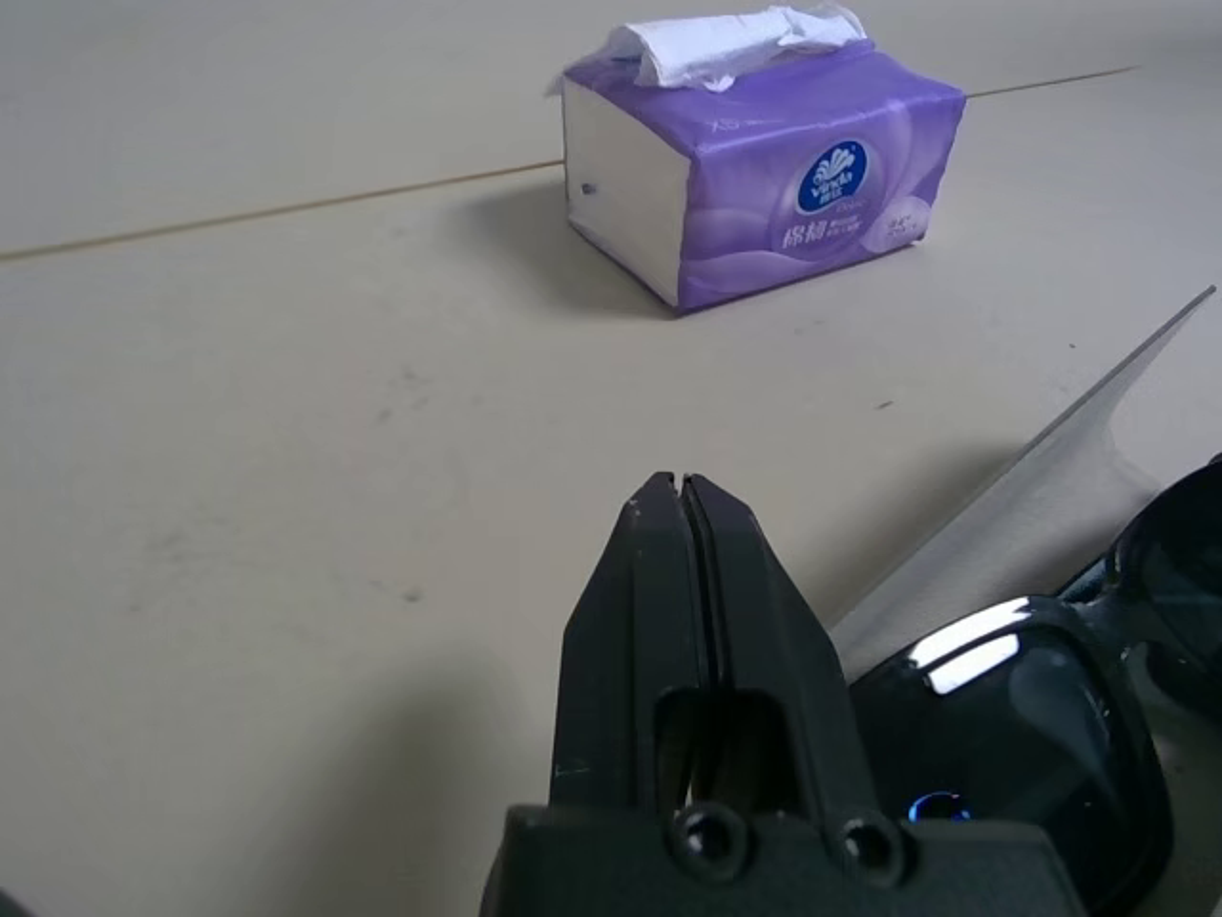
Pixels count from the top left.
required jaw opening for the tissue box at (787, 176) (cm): 7
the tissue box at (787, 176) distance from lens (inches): 10
